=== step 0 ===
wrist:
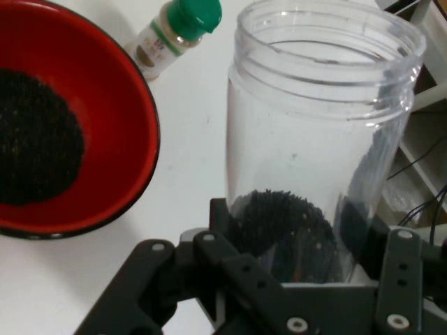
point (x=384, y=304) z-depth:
10 cm
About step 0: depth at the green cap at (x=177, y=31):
32 cm
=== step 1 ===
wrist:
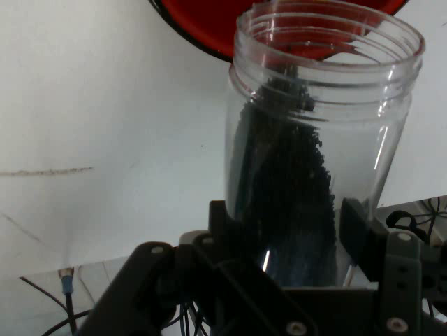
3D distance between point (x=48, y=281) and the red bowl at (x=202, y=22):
118 cm
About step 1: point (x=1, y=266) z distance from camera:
38 cm
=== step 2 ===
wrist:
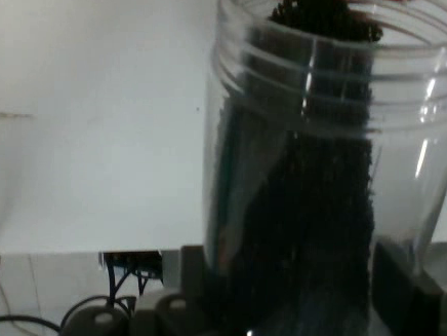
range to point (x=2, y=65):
30 cm
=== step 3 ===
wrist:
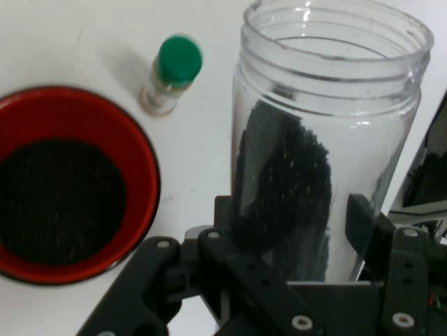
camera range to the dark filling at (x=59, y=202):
38 cm
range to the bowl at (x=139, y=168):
37 cm
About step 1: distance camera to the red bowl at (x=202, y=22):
22 cm
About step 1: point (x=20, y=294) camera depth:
123 cm
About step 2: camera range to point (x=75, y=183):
37 cm
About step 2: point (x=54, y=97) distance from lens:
32 cm
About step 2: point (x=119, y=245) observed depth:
42 cm
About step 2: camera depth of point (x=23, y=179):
36 cm
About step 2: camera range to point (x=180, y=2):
29 cm
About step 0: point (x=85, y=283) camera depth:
31 cm
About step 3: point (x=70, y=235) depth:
38 cm
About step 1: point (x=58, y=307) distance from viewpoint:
132 cm
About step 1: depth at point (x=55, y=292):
126 cm
